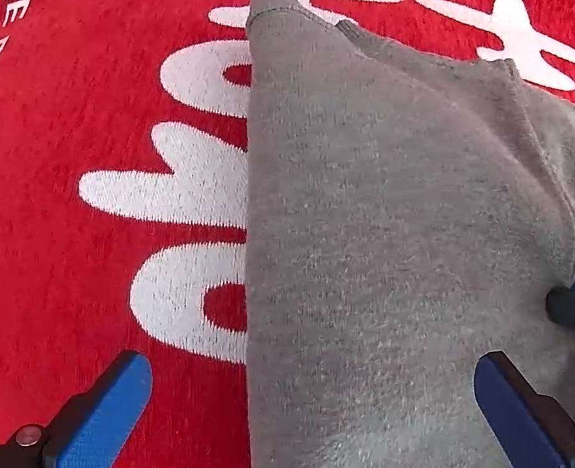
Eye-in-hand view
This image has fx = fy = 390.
Point to a grey garment. Write 'None' for anything that's not in the picture.
(371, 284)

distance camera pixel (307, 166)
Report lengths in cm.
16.6 centimetres

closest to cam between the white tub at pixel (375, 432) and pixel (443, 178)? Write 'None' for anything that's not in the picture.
None

Let me know the depth of the red cloth at pixel (56, 189). Report lengths in cm. Write 'None' for anything that's not in the picture.
21.1 centimetres

Find the depth of pixel (362, 332). Report lengths in cm.
14.5 centimetres

